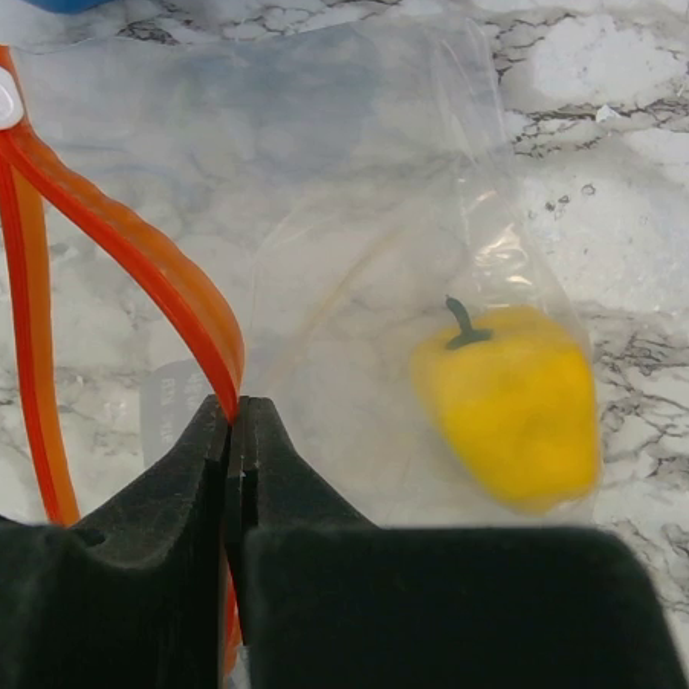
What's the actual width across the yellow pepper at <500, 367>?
Approximately 71 millimetres

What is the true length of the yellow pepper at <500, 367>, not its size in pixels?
Approximately 110 millimetres

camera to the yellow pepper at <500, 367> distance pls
Approximately 299 millimetres

